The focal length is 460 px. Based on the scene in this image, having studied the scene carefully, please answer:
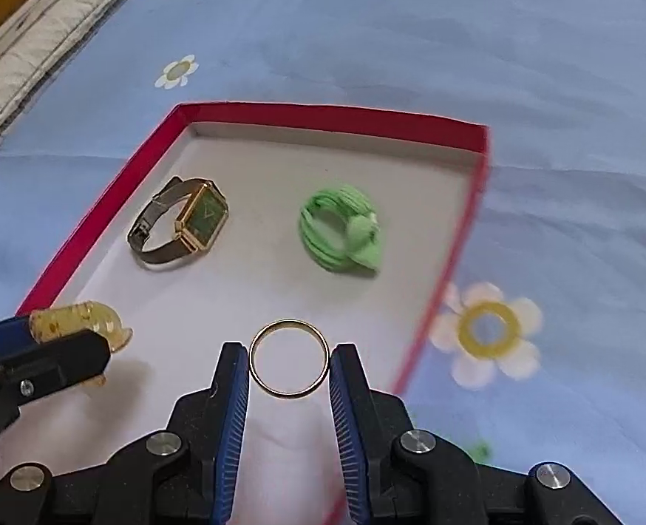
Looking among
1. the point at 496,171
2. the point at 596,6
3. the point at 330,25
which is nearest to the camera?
the point at 496,171

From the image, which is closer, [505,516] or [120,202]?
[505,516]

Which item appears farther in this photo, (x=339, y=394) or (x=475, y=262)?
(x=475, y=262)

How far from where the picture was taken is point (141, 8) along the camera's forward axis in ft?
1.69

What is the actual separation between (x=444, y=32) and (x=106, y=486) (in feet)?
1.03

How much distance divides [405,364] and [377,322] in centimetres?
2.3

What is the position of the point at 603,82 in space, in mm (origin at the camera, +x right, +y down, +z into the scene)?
(166, -101, 213)

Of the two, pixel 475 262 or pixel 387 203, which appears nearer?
pixel 475 262

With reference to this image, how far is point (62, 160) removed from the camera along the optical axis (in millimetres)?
360

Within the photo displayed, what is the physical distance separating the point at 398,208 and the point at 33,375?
174mm

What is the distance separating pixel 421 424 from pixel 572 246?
0.328ft

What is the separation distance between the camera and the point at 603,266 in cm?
16.9

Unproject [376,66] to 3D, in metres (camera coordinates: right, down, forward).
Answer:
(0.038, -0.129, 0.283)

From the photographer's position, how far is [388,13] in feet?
1.02

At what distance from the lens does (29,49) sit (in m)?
0.49

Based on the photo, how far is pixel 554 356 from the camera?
159 mm

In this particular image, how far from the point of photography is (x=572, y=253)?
178 millimetres

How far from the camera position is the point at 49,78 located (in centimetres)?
49.8

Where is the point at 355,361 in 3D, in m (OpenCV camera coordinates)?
(0.009, 0.025, 0.114)

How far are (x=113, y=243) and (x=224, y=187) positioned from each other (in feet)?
0.27

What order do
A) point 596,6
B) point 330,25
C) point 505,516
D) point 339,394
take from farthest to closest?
point 330,25
point 596,6
point 339,394
point 505,516

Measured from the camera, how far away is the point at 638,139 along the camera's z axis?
0.19 m

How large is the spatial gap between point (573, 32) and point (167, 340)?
0.31m
